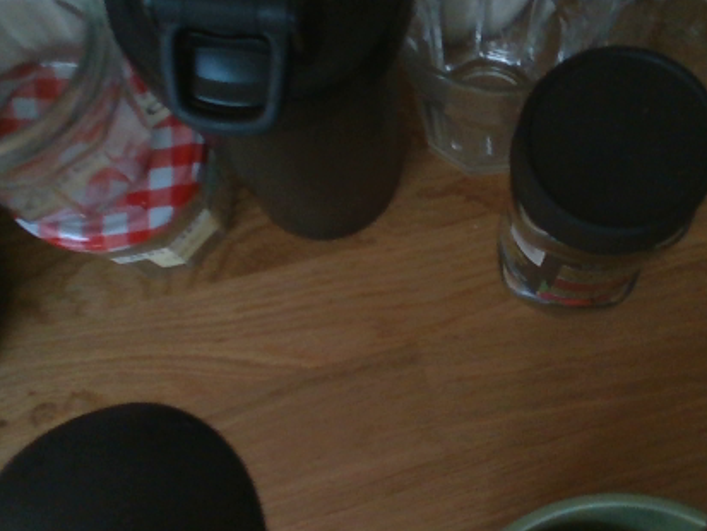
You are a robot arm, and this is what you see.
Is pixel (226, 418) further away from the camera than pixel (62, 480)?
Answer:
Yes.
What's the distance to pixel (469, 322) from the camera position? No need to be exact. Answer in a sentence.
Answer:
In camera coordinates, pixel (469, 322) has a depth of 48 cm.
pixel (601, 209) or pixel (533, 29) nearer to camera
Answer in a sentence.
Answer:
For pixel (601, 209) versus pixel (533, 29), closer to the camera is pixel (601, 209).
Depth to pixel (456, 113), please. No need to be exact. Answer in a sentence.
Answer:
The z-distance from the camera to pixel (456, 113) is 42 cm.
